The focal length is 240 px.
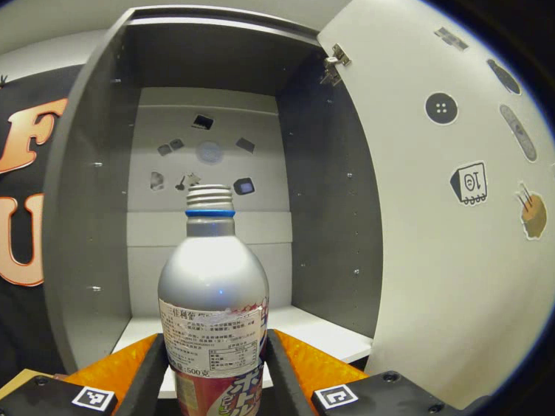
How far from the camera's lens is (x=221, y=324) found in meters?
0.092

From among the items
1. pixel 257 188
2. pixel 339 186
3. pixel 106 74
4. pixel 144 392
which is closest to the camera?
pixel 144 392

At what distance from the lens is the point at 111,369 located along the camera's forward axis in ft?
0.213

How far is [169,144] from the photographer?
0.457 metres

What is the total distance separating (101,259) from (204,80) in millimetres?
520

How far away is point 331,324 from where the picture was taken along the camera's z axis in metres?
0.353

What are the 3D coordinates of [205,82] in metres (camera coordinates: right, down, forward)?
(-0.156, -0.369, 0.504)

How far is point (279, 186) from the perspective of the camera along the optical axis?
0.544 meters

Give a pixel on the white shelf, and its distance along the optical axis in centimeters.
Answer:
[328,332], 32.0 centimeters

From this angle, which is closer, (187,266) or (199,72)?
(187,266)

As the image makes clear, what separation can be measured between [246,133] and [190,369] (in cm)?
55.0

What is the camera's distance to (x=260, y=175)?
532 millimetres

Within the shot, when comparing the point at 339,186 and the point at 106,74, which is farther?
the point at 339,186

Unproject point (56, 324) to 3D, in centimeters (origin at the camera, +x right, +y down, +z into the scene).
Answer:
(-17.1, 10.8, 10.3)

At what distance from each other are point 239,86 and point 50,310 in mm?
647

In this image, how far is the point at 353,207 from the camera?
1.176 ft

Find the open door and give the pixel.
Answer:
(452, 239)

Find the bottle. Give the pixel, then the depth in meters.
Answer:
(215, 305), 0.091 meters

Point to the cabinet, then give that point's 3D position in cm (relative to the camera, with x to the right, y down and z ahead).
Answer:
(91,203), at (-20.7, -1.1, 20.7)

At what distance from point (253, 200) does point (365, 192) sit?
253mm

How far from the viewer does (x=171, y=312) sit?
0.303 feet
